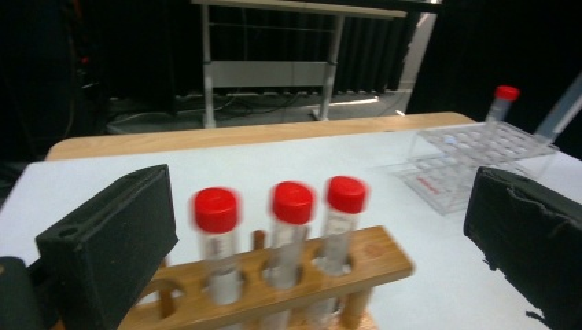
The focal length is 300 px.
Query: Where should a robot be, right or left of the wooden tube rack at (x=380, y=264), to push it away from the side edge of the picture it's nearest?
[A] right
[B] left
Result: [A]
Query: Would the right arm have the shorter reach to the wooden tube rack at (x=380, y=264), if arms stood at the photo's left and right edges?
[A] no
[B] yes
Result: [B]
